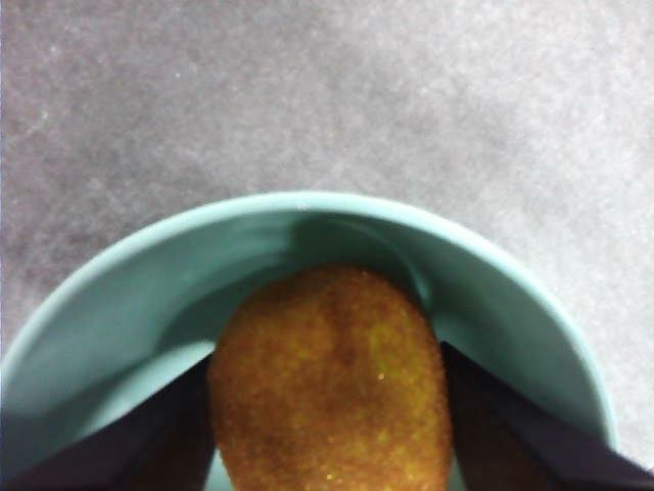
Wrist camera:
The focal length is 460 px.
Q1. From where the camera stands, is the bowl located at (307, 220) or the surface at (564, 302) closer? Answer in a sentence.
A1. Of the bowl located at (307, 220) and the surface at (564, 302), the camera is closer to the bowl located at (307, 220).

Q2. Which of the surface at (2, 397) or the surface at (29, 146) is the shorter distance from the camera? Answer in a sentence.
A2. Of the surface at (2, 397) and the surface at (29, 146), the lower depth value goes to the surface at (2, 397).

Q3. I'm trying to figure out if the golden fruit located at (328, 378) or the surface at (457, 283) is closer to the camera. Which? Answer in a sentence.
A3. Depth-wise, of the golden fruit located at (328, 378) and the surface at (457, 283), the nearer is the golden fruit located at (328, 378).

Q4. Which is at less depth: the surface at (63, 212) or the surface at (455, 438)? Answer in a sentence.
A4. Of the two, the surface at (63, 212) and the surface at (455, 438), the one nearest the camera is the surface at (455, 438).

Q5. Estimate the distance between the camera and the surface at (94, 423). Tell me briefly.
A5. The surface at (94, 423) is at a depth of 11.2 centimeters.

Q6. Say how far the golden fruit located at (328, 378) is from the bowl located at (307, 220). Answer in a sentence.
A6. A string stretched from the golden fruit located at (328, 378) to the bowl located at (307, 220) would measure 3.5 centimeters.

